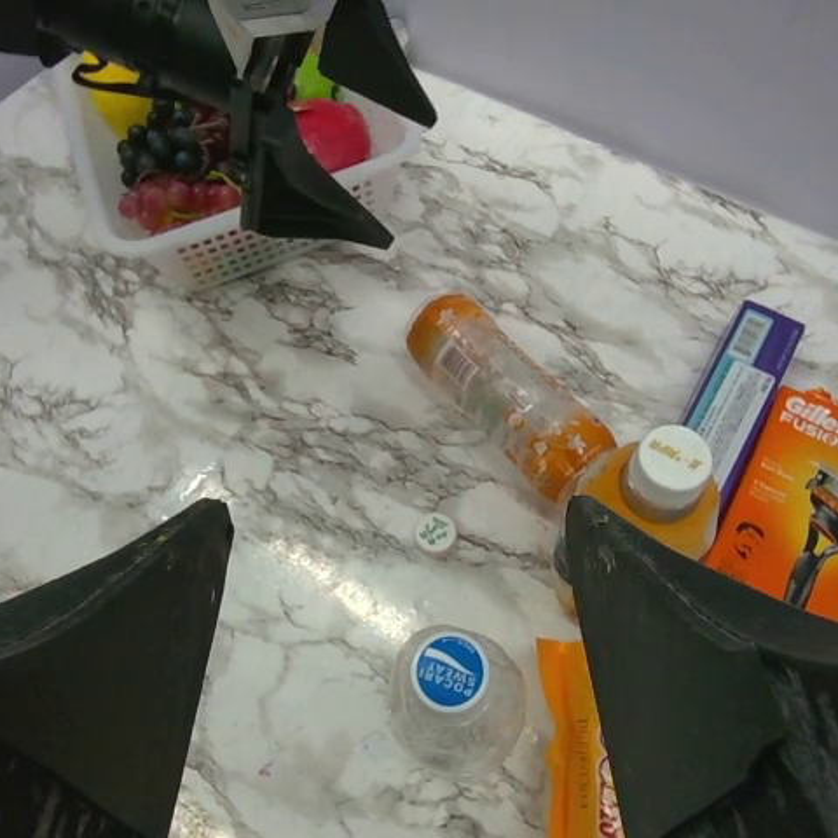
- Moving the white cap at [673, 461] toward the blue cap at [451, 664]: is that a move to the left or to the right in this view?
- left
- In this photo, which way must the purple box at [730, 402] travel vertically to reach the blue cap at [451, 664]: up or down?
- down
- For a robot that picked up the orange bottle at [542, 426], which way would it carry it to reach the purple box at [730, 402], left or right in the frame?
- right
